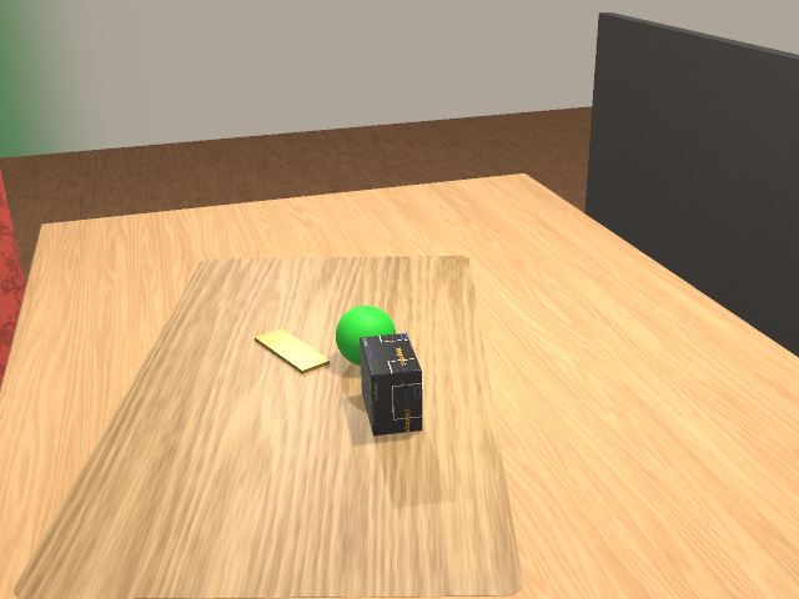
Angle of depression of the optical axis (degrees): 25°
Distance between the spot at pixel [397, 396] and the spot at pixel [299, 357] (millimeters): 164 mm
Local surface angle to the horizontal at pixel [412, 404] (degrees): 90°
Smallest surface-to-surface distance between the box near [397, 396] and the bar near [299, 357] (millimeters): 66 mm
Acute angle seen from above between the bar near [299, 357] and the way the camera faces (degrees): 37°
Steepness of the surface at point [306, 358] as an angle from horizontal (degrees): 0°
